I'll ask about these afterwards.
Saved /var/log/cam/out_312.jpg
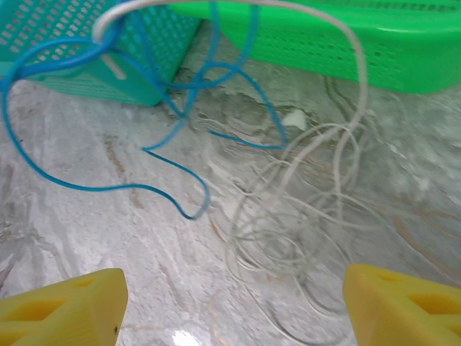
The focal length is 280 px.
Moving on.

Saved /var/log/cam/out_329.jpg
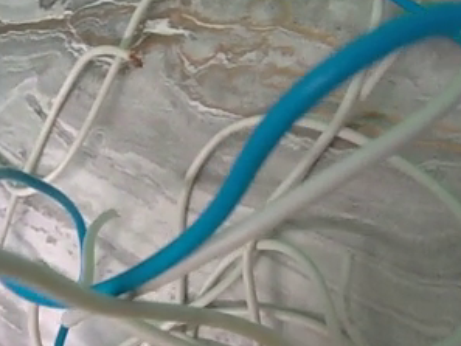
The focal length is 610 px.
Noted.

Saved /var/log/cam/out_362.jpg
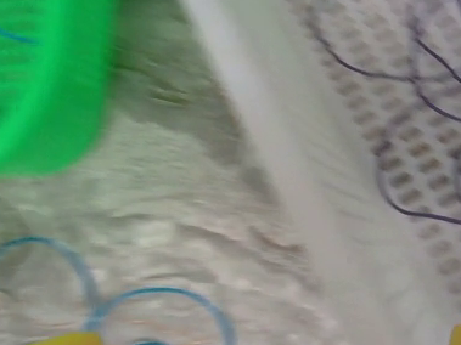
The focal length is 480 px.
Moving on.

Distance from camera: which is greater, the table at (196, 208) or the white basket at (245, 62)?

The table.

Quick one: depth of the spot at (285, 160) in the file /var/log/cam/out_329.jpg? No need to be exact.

Approx. 113 millimetres.

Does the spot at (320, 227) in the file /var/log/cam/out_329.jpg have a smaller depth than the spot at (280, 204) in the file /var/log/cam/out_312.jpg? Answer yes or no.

Yes.

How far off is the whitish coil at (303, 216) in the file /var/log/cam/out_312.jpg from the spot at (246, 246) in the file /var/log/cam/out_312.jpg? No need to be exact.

Approx. 48 millimetres.

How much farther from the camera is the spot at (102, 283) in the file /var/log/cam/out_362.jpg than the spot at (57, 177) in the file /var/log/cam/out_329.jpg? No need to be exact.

126 millimetres.

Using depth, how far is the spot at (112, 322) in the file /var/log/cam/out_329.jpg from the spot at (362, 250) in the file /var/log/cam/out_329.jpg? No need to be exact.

Approx. 55 millimetres.

